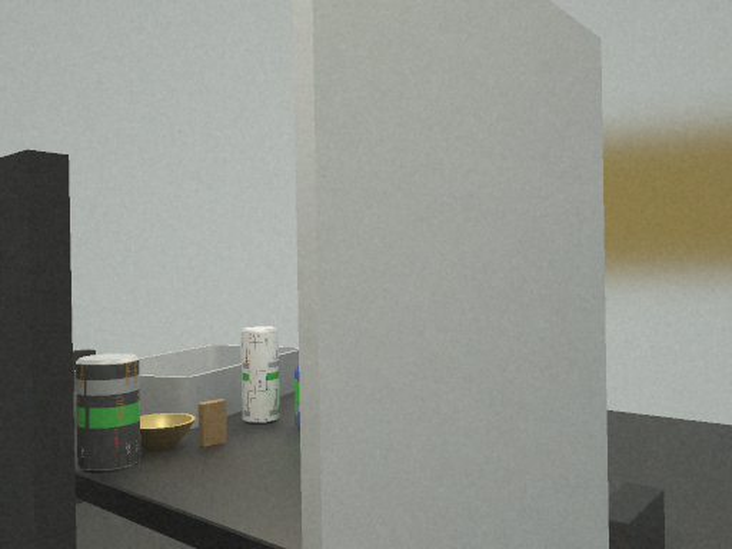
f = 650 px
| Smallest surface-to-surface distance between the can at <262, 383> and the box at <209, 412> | 8.5 cm |
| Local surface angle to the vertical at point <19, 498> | 0 degrees |
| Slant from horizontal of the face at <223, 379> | 90 degrees |
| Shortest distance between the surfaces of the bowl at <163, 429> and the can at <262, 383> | 9.9 cm |
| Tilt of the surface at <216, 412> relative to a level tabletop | 90 degrees |
